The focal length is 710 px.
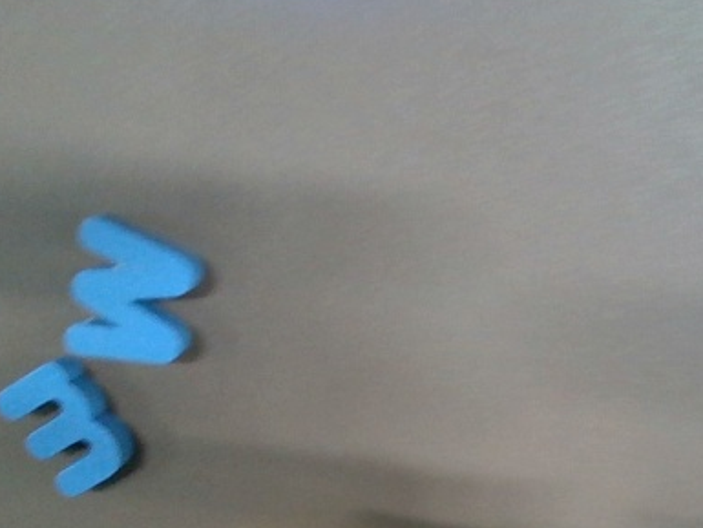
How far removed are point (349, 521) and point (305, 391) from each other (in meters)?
0.04

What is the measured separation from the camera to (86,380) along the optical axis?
206 millimetres

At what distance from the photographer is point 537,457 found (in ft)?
0.62

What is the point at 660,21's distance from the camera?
16.8 cm

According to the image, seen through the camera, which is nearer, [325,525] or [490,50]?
[490,50]

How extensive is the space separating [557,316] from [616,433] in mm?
37

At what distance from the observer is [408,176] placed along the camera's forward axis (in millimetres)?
184

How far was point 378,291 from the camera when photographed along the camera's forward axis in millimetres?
191

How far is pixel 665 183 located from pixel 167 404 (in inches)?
5.87

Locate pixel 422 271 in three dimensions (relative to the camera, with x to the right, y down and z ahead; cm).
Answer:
(1.9, 0.2, 18.8)

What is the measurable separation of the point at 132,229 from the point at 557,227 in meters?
0.11

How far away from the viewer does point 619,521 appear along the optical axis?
0.19m

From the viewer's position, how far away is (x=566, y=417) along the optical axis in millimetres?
187

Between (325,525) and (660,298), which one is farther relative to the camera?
(325,525)

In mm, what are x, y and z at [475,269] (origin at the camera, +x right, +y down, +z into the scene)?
(33, 2, 185)

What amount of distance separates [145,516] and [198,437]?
1.27 inches

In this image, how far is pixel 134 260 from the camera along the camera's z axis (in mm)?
191

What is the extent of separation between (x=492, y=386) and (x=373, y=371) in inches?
1.30

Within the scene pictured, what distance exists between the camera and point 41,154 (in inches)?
7.92

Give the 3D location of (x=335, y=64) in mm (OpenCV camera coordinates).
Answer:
(-3, -49, 183)
